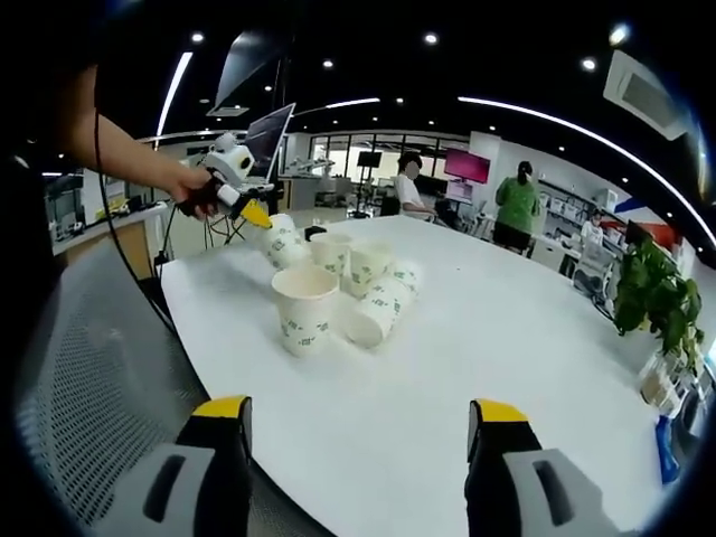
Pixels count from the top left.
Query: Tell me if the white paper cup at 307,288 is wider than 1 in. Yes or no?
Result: yes
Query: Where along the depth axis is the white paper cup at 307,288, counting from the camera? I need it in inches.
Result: about 11.5 in
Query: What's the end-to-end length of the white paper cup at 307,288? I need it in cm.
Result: about 10.4 cm
